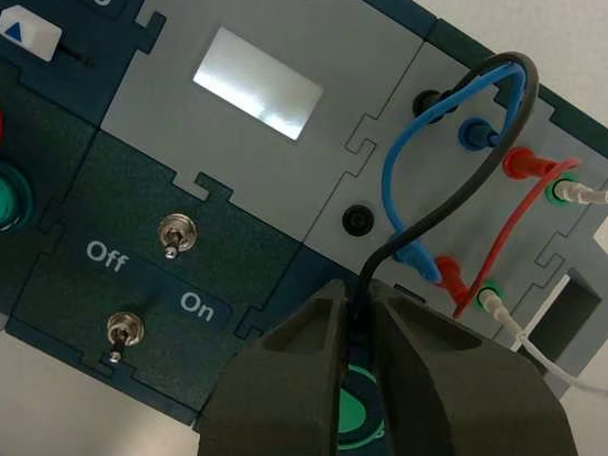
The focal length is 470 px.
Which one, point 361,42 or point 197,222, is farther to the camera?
point 197,222

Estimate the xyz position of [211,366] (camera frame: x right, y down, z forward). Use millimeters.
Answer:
(-43, 65, 225)

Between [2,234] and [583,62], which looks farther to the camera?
[583,62]

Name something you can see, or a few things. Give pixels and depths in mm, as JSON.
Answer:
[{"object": "white slider", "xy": [30, 33], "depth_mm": 179}, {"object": "toggle switches", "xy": [176, 233], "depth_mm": 207}]

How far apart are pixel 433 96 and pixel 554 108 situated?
5.2 centimetres

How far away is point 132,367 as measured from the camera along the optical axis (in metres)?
0.229

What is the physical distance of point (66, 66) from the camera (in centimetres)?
19.5

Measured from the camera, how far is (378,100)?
0.629ft

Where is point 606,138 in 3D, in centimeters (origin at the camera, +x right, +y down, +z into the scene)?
(12.9, -3.8, 19.0)

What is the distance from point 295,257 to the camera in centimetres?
21.0

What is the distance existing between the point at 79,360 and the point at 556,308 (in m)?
0.233

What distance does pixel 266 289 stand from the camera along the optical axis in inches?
8.44

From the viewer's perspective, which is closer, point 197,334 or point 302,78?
point 302,78

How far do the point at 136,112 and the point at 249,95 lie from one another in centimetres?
4.8

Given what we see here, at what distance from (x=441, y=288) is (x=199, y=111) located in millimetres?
131

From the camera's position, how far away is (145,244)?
0.212m

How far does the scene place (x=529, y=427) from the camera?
6.9 centimetres

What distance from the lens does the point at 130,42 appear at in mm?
192
